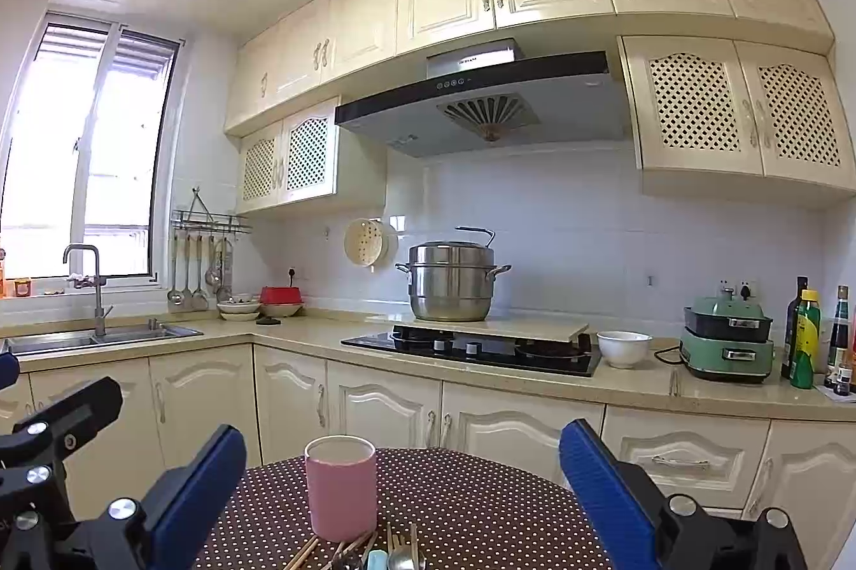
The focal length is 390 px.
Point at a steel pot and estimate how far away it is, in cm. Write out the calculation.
Pixel: (451, 277)
Edge pixels: (410, 299), (493, 263)
Size in the image = sqrt((493 - 410)^2 + (299 - 263)^2) = 90 px
Actual size: about 29.1 cm
Distance = focal length * actual size / size in the image = 390 * 29.1 / 90 = 126.1 cm
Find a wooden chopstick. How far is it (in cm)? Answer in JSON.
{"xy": [303, 553], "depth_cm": 36.6}
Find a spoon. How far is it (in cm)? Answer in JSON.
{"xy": [401, 567], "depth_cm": 33.8}
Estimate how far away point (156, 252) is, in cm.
163.6
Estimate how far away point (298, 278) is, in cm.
210.9
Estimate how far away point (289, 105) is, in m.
1.54
